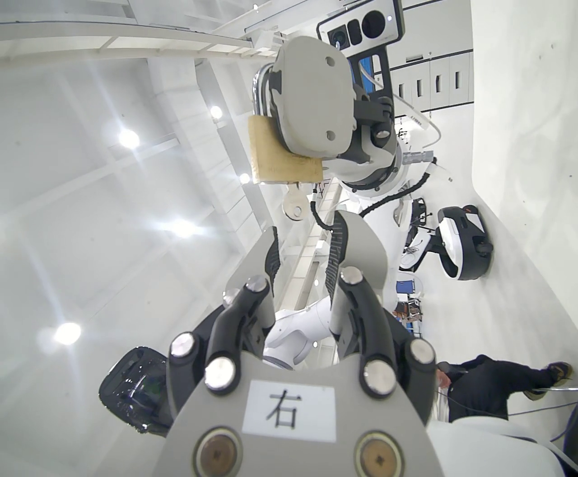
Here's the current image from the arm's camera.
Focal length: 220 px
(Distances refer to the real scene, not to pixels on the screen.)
The spot at pixel (158, 163) is how far from the spot at pixel (307, 147)?

It comes to 3.61 m.

Depth-wise, which is further back, the spot at pixel (348, 23) or the spot at pixel (207, 245)?

The spot at pixel (207, 245), by depth.

Assess if the spot at pixel (307, 147) is at a larger distance from the camera than the spot at pixel (194, 92).

no

Compute the depth difference, the spot at pixel (293, 13) minus the spot at pixel (400, 346).

Roughly 3.88 m farther from the camera.

What's the range from the camera to the spot at pixel (158, 163)?

It's roughly 3.06 m from the lens.

Calculate the distance from the spot at pixel (293, 13) to the spot at pixel (348, 23).

Roughly 5.48 m.

For the log: distance between the spot at pixel (194, 92) and the spot at pixel (400, 346)?

My estimate is 4.31 m.

